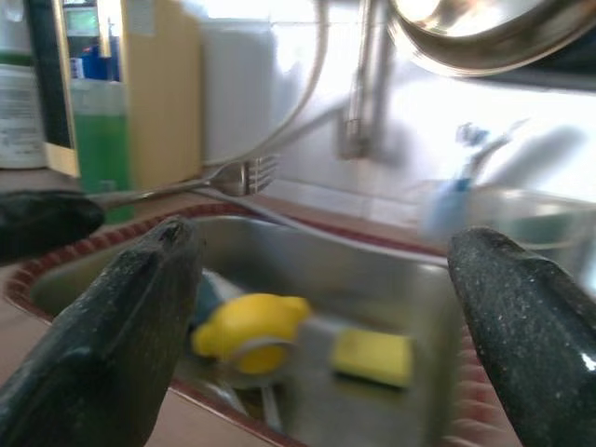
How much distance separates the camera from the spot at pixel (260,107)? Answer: It's 61.9 cm away.
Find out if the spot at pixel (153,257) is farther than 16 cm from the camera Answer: No.
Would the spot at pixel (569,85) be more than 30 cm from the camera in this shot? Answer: Yes.
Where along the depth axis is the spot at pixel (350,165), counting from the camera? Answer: That's 57.5 cm.
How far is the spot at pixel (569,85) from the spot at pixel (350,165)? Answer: I get 28.3 cm.
